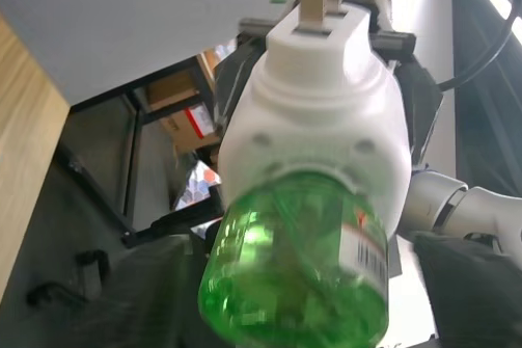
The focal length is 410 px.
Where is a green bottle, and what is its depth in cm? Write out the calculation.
Pixel: (325, 292)
Edge pixels: (207, 268), (386, 268)
Span in pixels = 386 − 207 = 179 px
Actual span ≈ 4.2 cm
Depth = focal length × actual span ÷ span in pixels = 410 × 4.2 ÷ 179 = 9.6 cm
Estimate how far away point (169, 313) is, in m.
0.08
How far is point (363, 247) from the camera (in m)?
0.09
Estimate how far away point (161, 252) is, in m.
0.08
